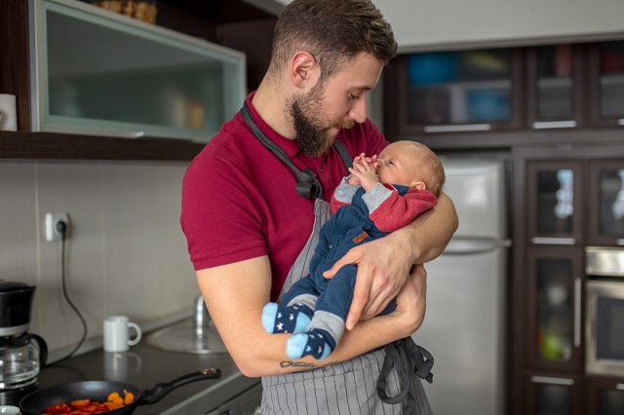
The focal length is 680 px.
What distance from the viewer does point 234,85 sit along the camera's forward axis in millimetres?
2592

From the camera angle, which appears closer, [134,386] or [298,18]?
[298,18]

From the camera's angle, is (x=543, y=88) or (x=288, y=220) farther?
(x=543, y=88)

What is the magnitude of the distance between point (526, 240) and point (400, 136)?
0.92m

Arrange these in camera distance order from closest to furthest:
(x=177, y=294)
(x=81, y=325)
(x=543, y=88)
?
(x=81, y=325) → (x=177, y=294) → (x=543, y=88)

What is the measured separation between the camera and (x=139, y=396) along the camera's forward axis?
177cm

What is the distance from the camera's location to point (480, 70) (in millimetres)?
3799

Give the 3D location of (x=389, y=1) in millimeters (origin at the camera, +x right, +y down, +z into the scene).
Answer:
(370, -985, 3236)

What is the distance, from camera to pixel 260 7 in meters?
2.52

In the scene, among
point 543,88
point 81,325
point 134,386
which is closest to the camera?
point 134,386

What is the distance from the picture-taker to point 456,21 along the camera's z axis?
3176mm

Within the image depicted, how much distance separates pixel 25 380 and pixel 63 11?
101 centimetres

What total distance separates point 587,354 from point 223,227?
9.75 feet

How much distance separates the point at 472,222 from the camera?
138 inches

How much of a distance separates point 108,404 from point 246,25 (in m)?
1.66

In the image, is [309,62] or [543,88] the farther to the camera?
[543,88]

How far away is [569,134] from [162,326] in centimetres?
234

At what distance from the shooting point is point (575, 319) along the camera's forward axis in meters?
3.59

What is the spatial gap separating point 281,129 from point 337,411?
1.91 ft

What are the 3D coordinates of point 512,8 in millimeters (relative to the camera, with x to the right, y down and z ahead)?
(917, -912, 3102)

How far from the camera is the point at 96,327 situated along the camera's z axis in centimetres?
240

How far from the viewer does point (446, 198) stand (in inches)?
58.4

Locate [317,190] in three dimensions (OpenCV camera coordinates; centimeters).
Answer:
(1, -3, 137)
